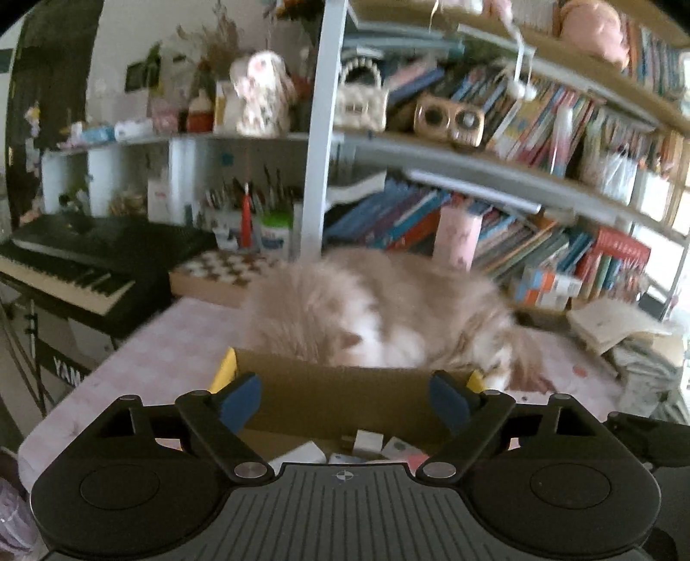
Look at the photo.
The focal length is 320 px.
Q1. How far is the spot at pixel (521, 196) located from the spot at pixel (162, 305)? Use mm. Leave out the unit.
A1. 851

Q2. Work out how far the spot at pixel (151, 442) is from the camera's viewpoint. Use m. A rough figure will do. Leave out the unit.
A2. 0.06

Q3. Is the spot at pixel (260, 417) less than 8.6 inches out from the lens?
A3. No.

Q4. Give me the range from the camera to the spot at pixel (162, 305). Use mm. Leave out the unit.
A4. 561

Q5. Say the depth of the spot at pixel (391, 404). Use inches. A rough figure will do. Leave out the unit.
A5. 12

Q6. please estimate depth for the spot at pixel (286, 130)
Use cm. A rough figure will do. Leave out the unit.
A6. 62

